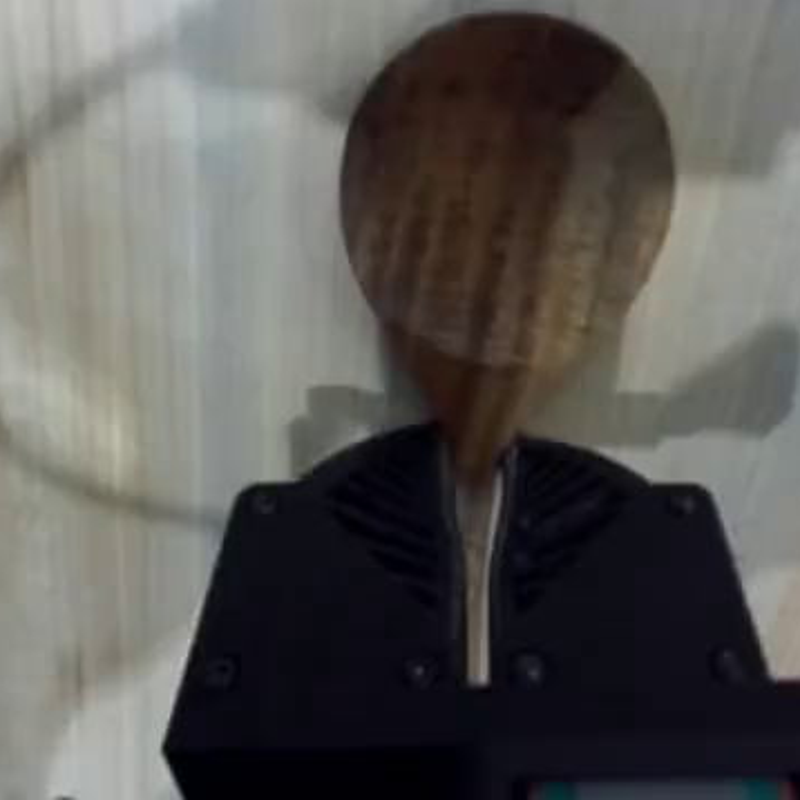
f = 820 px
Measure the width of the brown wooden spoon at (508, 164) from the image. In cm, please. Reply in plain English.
7.7 centimeters or so.

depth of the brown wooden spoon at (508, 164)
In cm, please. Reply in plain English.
Maybe 17.7 centimeters.

